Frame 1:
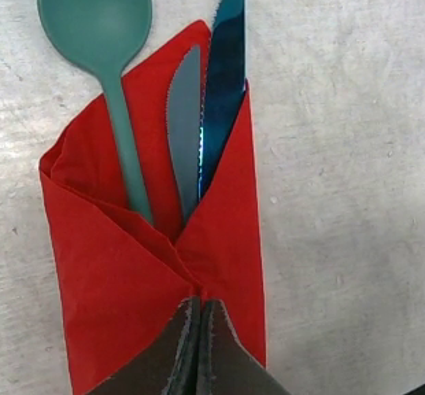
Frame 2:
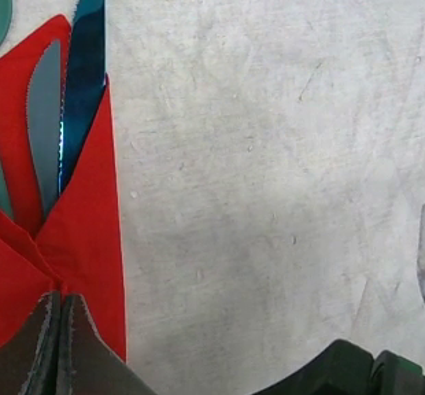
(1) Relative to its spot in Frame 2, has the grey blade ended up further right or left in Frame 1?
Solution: right
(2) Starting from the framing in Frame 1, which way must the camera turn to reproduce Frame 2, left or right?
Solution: right
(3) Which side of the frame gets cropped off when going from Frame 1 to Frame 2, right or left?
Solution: left
